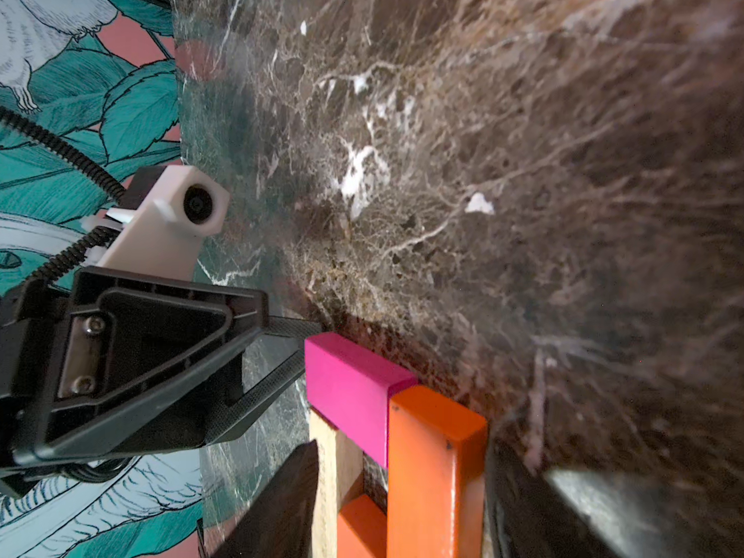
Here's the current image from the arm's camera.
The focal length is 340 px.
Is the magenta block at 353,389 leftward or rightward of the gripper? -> left
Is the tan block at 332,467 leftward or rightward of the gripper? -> left
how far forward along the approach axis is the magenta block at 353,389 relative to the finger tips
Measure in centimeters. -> 3.0 cm
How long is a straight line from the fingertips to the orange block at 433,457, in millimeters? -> 10 mm
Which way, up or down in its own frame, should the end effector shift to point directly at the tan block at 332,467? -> down
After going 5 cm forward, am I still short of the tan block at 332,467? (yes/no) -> no
